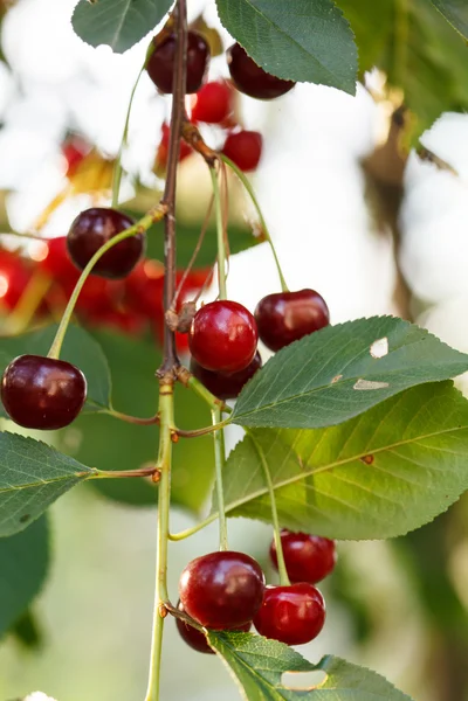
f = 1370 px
### Depth-wise, which is further back, the cherry seen at (222, 589) or the long green stem seen at (260, 216)?
long green stem

### Tell me the width of the cherry seen at (222, 589) in the real world. [centimeters] Just the number.
1.7

### Before I go further, how long is the long green stem seen at (260, 216) (centimeters)? Just the number.
3.9

### How far from the camera would you say the green leaf seen at (282, 659) is (centimeters)? Just the number.
27.2

